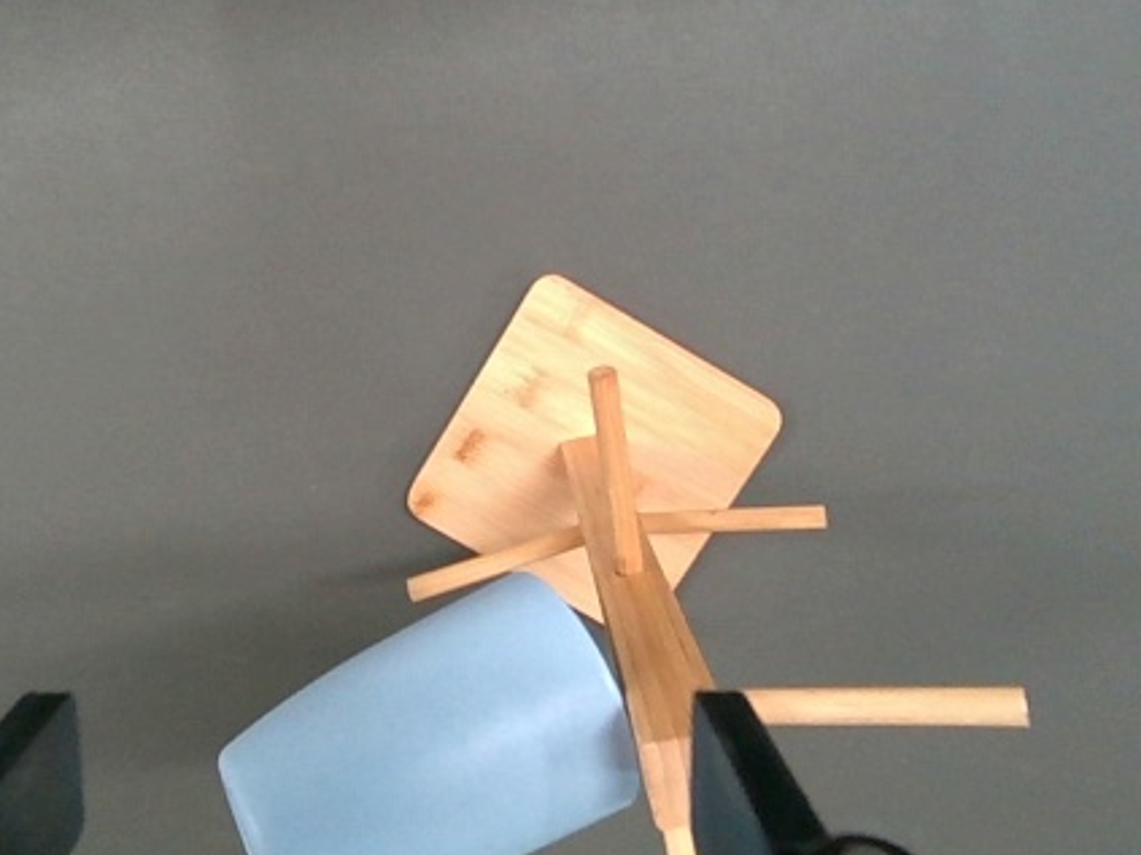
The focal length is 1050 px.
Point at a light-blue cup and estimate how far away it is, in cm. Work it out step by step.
Location: (459, 745)
Endpoints: (249, 849), (609, 669)
Size in the image = √((609 − 249)² + (849 − 669)²) = 402 px
Actual size ≈ 10.8 cm
Distance = focal length × actual size ÷ size in the image = 1050 × 10.8 ÷ 402 = 28.2 cm
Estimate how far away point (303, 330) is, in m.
0.598
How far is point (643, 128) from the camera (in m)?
0.570
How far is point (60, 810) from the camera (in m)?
0.145
